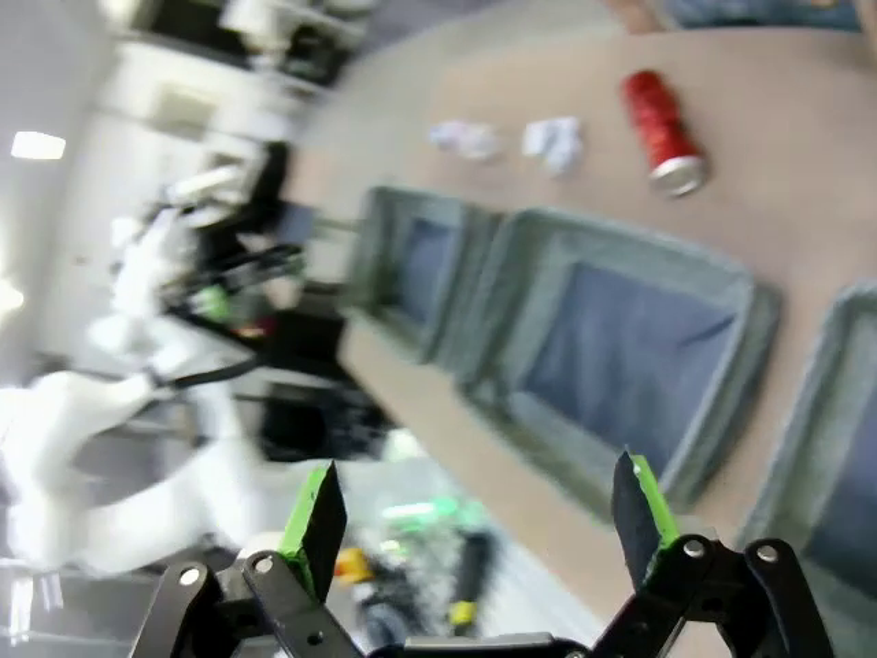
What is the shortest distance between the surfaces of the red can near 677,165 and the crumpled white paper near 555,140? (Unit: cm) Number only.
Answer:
11.4
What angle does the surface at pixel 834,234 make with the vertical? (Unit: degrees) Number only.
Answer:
90
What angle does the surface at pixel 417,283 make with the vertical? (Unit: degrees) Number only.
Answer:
89
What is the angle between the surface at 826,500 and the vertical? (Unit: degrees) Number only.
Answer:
86
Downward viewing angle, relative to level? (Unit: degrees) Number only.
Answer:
34
